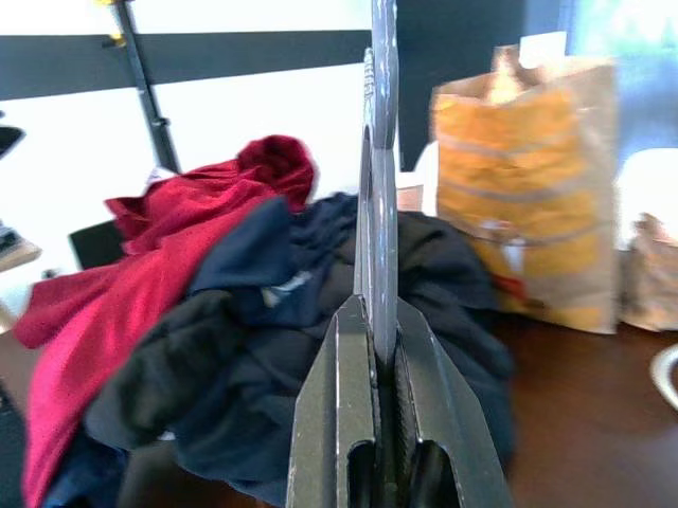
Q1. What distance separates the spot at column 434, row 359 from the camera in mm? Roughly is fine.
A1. about 77 millimeters

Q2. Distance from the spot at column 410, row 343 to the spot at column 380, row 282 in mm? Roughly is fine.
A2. about 13 millimeters

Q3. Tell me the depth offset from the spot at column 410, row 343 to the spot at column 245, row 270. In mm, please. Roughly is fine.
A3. about 227 millimeters

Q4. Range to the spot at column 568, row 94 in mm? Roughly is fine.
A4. about 401 millimeters

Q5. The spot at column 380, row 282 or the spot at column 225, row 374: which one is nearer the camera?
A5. the spot at column 380, row 282

